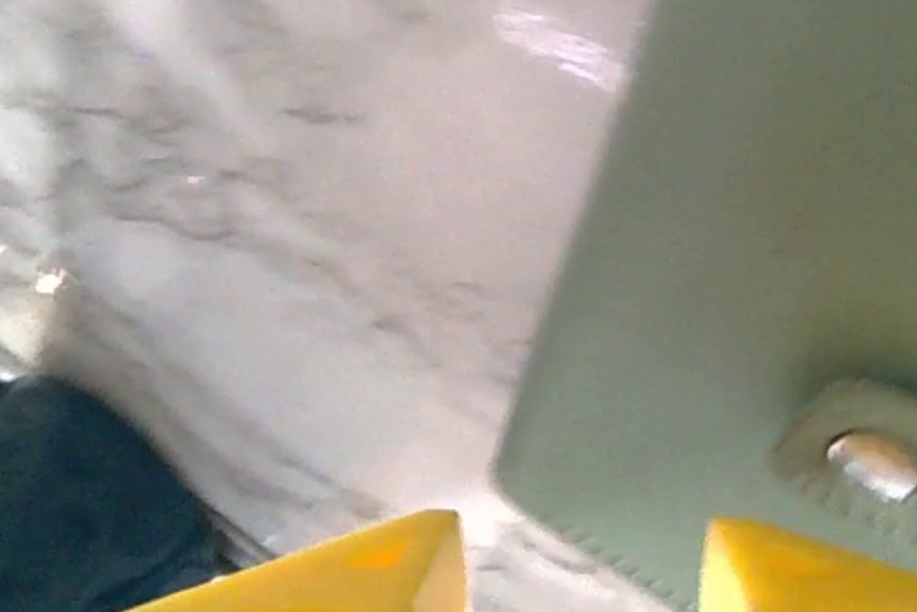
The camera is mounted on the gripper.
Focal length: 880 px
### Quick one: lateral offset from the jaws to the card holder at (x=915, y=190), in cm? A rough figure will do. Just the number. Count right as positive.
3

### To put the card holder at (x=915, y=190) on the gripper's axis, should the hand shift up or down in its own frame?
up

